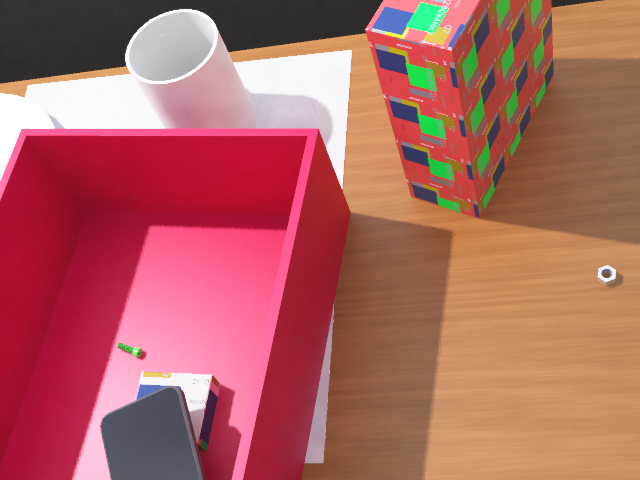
- Does the surface at (441, 229) sit beyond the 38 cm mark from the camera? (yes/no)
= Yes.
- Next: depth of the mug at (196, 90) minus depth of the box at (460, 89). Give it in centimeters. Leave out the unit.
= 16
- Please report the distance between the lens and the nut at (609, 271). Give it in centimeters. Leave out the unit.
= 70
